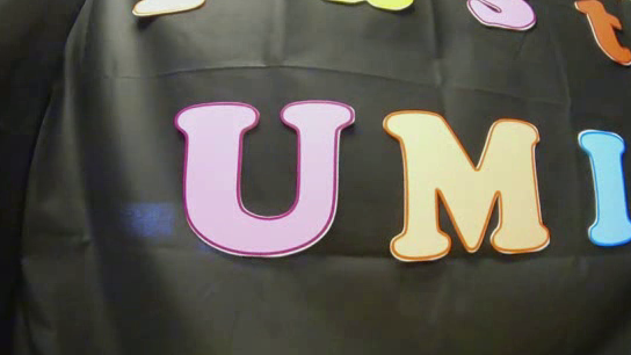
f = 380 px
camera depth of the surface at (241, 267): 578 mm
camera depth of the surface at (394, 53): 666 mm
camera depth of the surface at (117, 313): 568 mm
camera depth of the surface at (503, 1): 700 mm
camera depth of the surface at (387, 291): 583 mm
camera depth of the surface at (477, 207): 615 mm
